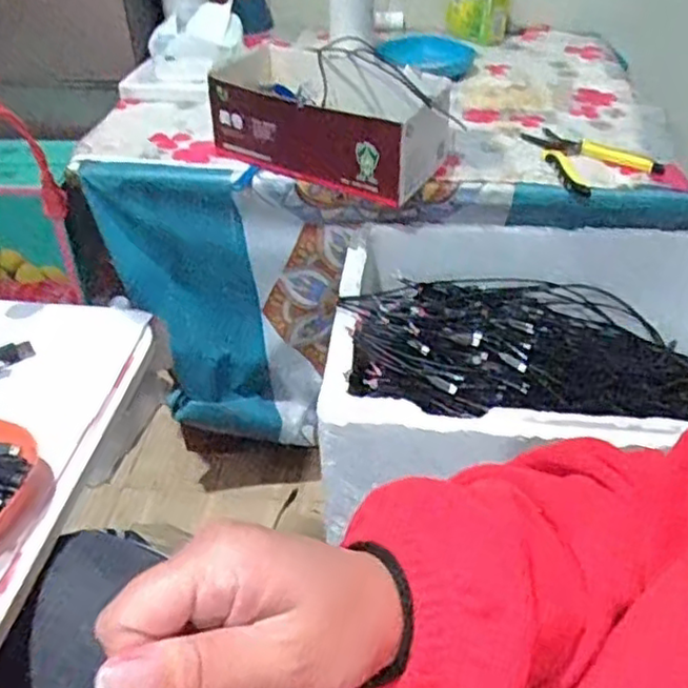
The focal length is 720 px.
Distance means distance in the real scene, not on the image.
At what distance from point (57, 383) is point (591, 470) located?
411 millimetres

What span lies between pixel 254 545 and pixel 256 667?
0.040 m

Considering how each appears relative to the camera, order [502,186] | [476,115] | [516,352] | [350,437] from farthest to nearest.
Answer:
1. [476,115]
2. [502,186]
3. [516,352]
4. [350,437]

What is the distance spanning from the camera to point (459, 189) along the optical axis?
2.581ft

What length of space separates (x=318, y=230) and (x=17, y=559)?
533 millimetres

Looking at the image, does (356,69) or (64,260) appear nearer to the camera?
(356,69)

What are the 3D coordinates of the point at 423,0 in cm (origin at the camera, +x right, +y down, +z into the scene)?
(13.3, -57.4, 119.9)

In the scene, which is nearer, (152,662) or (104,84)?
(152,662)

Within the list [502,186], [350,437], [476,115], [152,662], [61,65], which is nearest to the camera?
[152,662]

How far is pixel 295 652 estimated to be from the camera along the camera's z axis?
0.240 metres

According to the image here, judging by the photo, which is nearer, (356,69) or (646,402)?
(646,402)

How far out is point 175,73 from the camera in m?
0.950

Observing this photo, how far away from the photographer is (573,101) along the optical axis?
954 millimetres

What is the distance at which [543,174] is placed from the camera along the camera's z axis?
794 mm

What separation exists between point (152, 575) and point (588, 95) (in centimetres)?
92.4

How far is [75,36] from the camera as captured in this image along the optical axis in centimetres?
100.2

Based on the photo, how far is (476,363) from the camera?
2.289 feet

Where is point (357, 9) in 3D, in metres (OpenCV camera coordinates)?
(0.019, -0.491, 1.054)

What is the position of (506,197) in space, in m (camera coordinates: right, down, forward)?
(0.178, -0.161, 0.787)

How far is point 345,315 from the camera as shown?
2.378ft

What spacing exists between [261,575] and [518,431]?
1.360ft

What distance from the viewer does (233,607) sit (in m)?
0.242

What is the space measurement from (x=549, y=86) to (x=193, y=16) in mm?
501
